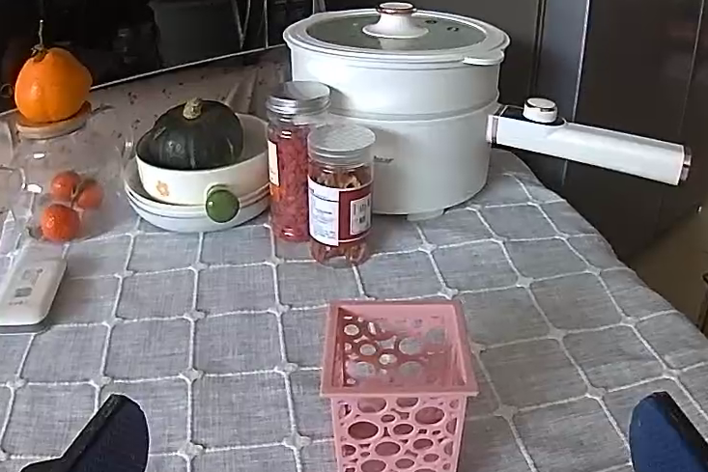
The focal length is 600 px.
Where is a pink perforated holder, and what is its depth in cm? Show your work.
Position in the image: (389, 388)
Edge pixels: (329, 400), (468, 398)
Size in the image = sqrt((468 - 329)^2 + (400 - 398)^2) = 139 px
Actual size ≈ 6.9 cm
Distance from the camera = focal length * actual size / size in the image = 600 * 6.9 / 139 = 29.8 cm
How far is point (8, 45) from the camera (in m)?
0.532
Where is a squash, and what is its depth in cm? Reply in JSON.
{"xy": [190, 135], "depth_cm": 56.6}
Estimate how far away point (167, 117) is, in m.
0.582
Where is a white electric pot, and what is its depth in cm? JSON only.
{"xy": [410, 74], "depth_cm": 52.6}
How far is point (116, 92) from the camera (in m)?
0.681
